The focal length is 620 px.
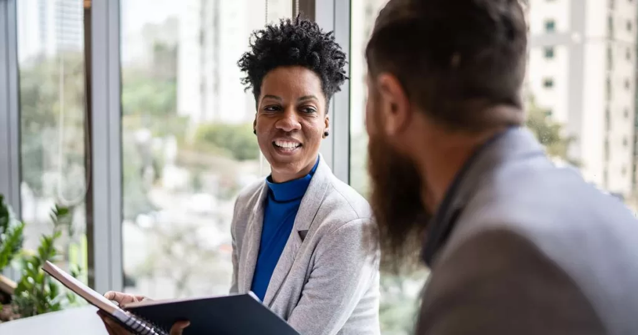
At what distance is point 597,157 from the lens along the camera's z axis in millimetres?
1363

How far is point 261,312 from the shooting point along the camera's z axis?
118 centimetres

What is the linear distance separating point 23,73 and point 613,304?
4.60m

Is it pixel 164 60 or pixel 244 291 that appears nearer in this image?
pixel 244 291

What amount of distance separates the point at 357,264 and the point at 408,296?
1.63 feet

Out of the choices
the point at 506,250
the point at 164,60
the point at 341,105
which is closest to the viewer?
the point at 506,250

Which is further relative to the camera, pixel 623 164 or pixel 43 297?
pixel 43 297

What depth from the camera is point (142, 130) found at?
323 centimetres

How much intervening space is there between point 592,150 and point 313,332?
0.76 meters

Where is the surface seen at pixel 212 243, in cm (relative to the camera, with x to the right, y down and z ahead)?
(-50, 36, 295)

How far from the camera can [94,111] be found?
3.22 m

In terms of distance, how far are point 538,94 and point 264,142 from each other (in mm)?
705

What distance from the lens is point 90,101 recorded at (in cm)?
322

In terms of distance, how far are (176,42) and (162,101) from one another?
301mm

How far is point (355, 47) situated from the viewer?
83.0 inches

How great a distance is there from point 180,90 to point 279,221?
149 cm

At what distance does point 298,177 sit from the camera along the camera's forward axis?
5.64 ft

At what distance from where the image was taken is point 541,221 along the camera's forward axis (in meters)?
0.64

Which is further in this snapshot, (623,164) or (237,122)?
(237,122)

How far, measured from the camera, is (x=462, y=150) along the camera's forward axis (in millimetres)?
786

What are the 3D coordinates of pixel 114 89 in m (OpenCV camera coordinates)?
(-1.07, -0.41, 3.27)

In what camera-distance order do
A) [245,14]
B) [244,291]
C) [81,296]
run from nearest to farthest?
[81,296], [244,291], [245,14]

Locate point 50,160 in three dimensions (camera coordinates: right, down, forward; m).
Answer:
(-1.72, -0.05, 4.01)
